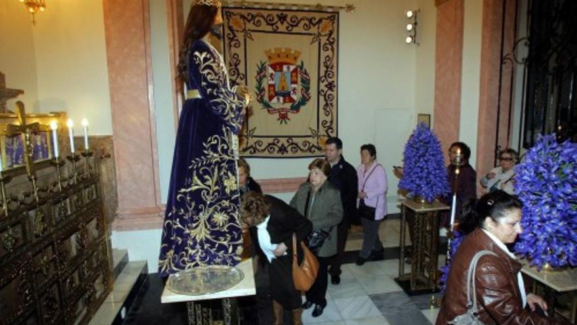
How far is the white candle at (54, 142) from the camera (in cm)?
251.2
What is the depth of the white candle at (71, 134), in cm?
274.2
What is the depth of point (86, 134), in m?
2.989
